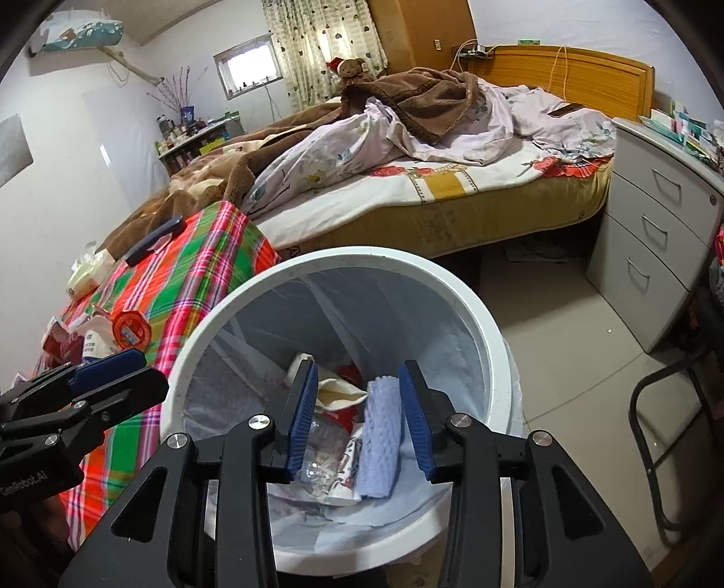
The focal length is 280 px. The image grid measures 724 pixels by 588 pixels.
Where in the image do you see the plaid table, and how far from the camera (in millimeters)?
[203,253], 339 millimeters

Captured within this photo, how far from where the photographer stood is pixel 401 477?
0.647ft

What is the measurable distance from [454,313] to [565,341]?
2.263 feet

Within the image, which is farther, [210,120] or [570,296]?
[210,120]

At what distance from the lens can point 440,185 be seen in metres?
0.566

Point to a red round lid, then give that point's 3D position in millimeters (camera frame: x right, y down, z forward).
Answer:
(131,332), at (-226, 33, 214)

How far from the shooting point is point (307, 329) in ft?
0.923

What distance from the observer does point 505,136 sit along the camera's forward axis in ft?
2.048

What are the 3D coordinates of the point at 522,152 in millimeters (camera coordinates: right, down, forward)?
(500, -437, 631)

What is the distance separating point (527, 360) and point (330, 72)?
2.618 meters

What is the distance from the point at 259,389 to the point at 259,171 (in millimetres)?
549

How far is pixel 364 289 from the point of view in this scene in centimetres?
24.6

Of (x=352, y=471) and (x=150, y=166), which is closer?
(x=352, y=471)

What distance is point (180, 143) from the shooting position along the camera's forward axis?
1.773 metres

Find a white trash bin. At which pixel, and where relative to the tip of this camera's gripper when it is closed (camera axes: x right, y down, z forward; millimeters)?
(479, 311), offset (76, -29, 30)

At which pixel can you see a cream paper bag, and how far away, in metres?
(337, 391), 0.247 metres

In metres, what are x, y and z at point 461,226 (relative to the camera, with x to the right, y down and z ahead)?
(0.243, -0.166, 0.587)

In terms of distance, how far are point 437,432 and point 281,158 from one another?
690 millimetres

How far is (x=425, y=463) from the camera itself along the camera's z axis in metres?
0.071

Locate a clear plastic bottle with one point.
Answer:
[316,457]

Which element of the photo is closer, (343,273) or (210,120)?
(343,273)

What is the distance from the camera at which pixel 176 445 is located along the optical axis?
2.37 inches

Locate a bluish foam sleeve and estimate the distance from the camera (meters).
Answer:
(380, 434), 0.222 meters
